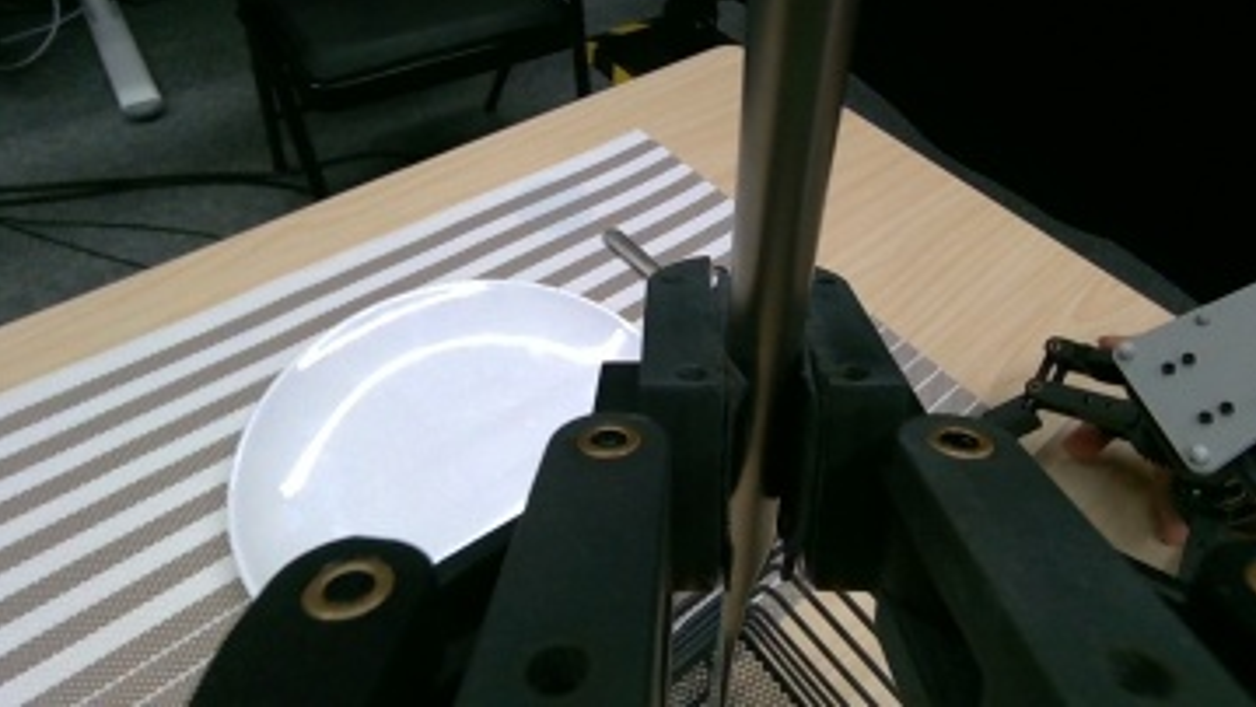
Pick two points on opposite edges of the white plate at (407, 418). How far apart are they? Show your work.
Actual size ~ 19.0 cm
Opposite edges: (233, 536), (608, 311)
Apparent size = sqrt((608 - 233)**2 + (536 - 311)**2) = 437 px
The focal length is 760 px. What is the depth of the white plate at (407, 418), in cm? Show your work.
Depth = focal length * actual size / apparent size = 760 * 19.0 / 437 = 33.0 cm
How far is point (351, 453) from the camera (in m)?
0.342
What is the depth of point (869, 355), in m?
0.084
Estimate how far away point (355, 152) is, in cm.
145.1
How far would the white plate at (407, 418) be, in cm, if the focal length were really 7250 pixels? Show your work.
Depth = focal length * actual size / apparent size = 7250 * 19.0 / 437 = 315.2 cm
